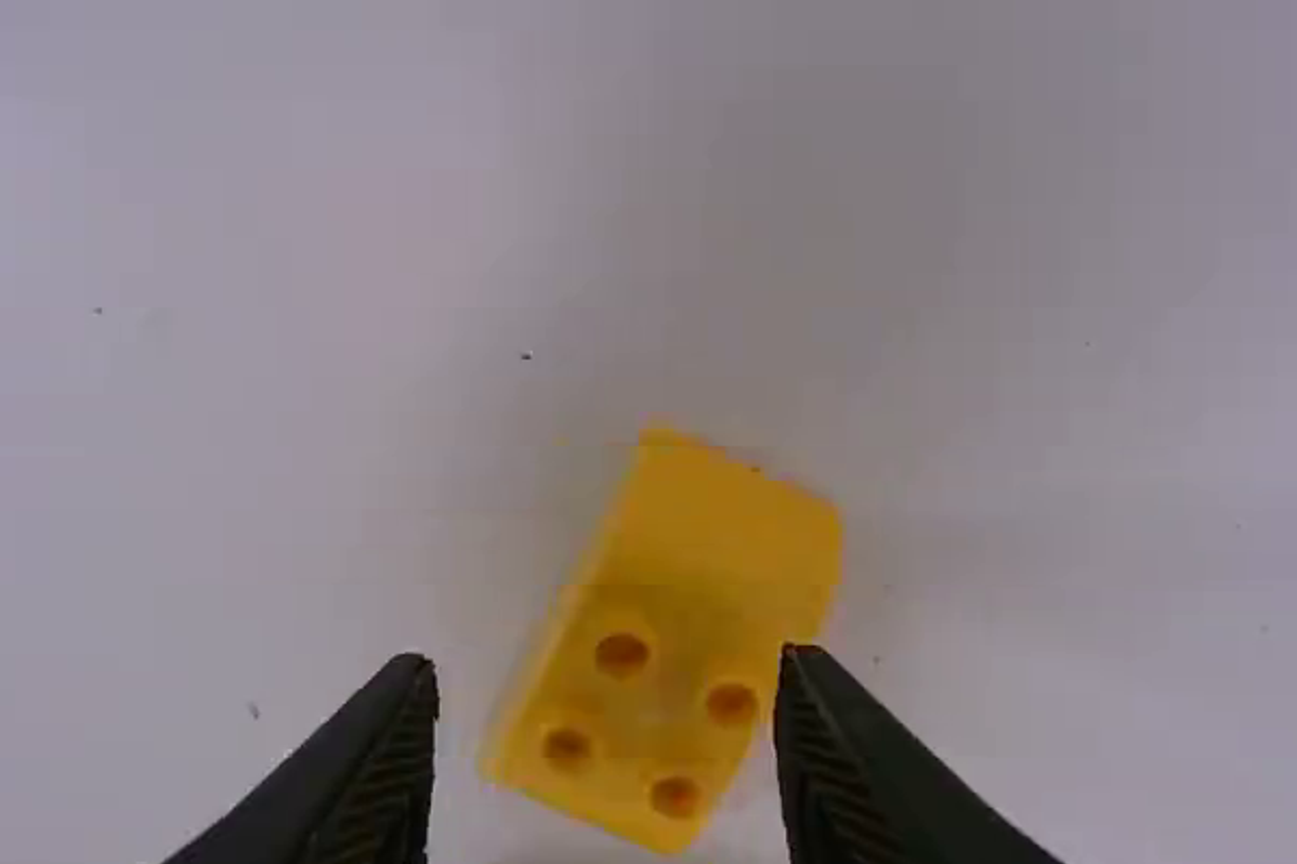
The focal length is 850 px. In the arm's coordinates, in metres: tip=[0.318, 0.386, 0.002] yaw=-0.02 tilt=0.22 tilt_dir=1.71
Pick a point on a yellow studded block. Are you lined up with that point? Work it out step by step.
Yellow studded block: at (663, 646)
Where the gripper would land: (617, 622)
Offset right in the image ≈ 0.005 m
Offset up in the image ≈ -0.003 m
Image right, in the arm's axes = (cos(yaw), sin(yaw)) = (cos(-0.02), sin(-0.02)) = (1.000, -0.020)
Image up, in the arm's axes = (-sin(yaw), cos(yaw)) = (0.020, 1.000)
Move = offset right · image right + offset up · image up = 0.005 · (1.000, -0.020) + (-0.003) · (0.020, 1.000) = (0.005, -0.003) m
Target = tip + move = (0.318, 0.386) + (0.005, -0.003) = (0.323, 0.383) m
Distance to move = √(0.005² + (-0.003)²) = 0.006 m
Lined up (within 0.02 m)? 0.006 < 0.02, so yes
